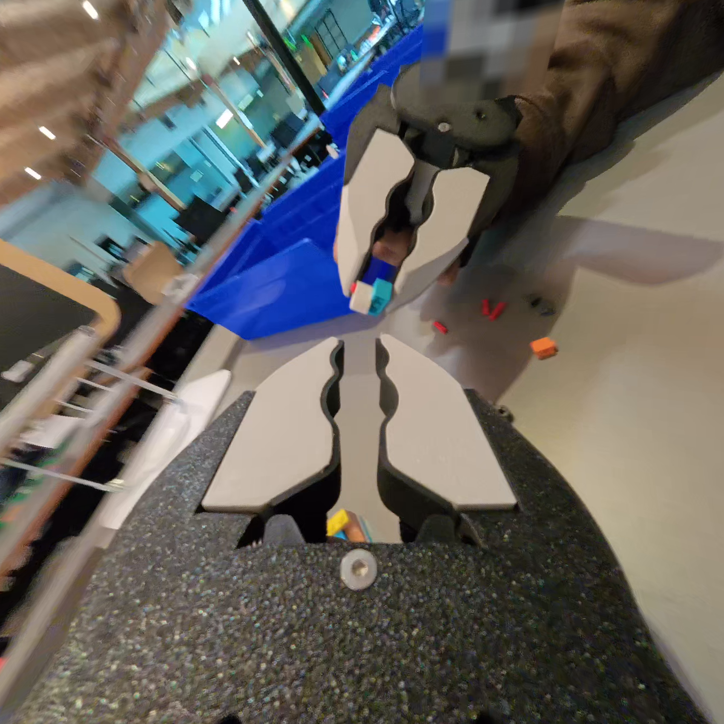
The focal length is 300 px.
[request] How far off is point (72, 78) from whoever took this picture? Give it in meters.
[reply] About 4.406 meters.
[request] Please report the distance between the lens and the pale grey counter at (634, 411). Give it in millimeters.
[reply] 144 millimeters or so.
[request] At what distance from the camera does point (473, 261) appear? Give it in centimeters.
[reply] It's roughly 27.8 centimeters from the lens.
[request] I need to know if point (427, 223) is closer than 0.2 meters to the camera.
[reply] Yes
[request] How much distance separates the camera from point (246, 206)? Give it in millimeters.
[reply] About 2637 millimeters from the camera.
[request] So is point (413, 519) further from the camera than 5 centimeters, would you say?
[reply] Yes
